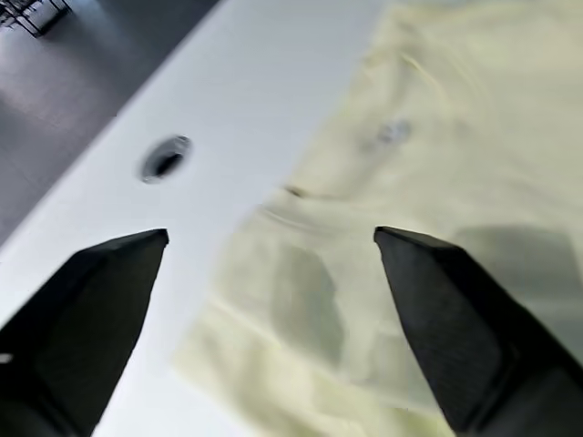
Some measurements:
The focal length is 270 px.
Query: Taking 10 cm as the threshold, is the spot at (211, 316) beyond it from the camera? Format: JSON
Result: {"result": true}
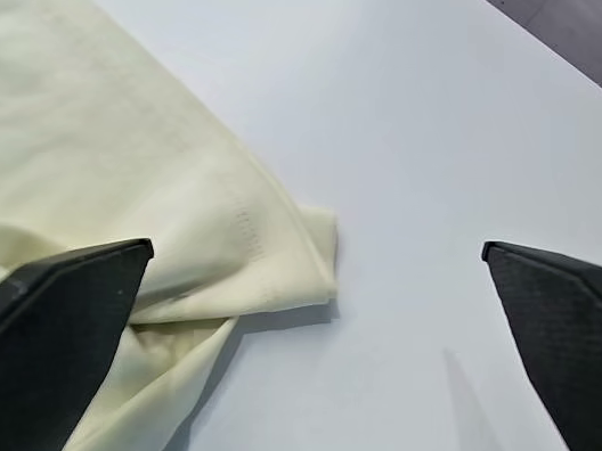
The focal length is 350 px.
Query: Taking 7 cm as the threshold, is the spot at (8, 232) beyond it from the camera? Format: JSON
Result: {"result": true}
